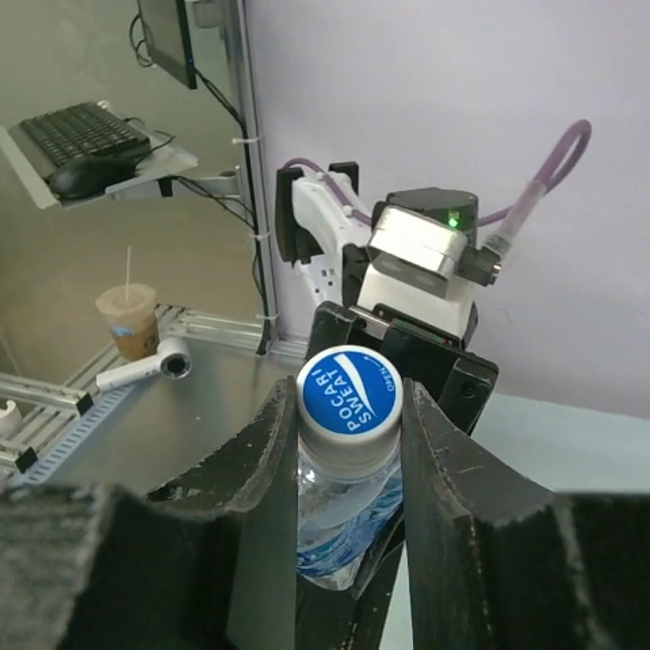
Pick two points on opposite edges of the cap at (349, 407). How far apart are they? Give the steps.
True span: about 3.6 cm
Edge pixels: (349, 345), (349, 477)
Span in pixels = 477 - 345 = 132 px
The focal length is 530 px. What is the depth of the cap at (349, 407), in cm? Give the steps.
Distance = focal length * true span / span in pixels = 530 * 3.6 / 132 = 14.5 cm
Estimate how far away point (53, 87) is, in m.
1.023
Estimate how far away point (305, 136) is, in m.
0.800
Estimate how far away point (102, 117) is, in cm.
83.8
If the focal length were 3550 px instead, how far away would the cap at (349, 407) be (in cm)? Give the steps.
Distance = focal length * true span / span in pixels = 3550 * 3.6 / 132 = 96.8 cm
